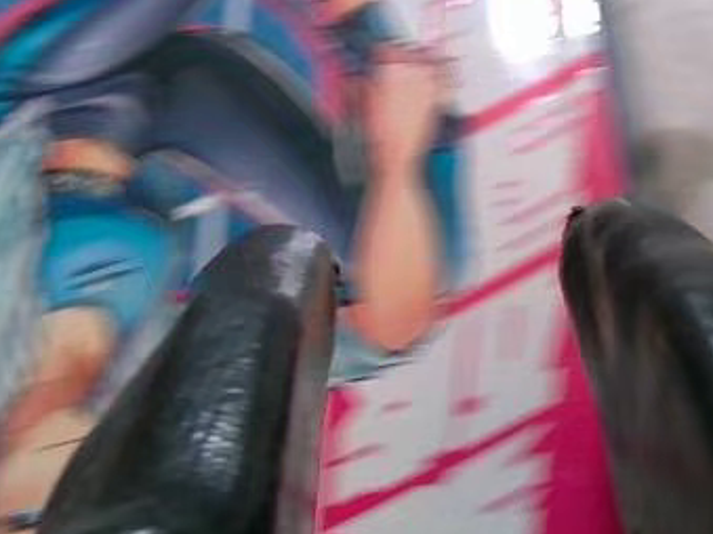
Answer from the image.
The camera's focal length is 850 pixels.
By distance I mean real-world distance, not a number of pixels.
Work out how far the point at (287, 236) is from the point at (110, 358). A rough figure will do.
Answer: 47 mm
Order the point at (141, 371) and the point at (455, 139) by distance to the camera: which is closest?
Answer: the point at (141, 371)
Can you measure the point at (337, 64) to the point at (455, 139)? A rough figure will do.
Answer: 30 mm
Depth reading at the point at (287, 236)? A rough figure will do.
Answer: 106 mm
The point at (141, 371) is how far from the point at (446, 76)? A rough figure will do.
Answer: 96 mm
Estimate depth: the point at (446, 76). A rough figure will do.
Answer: 147 mm
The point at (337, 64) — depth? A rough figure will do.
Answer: 156 mm
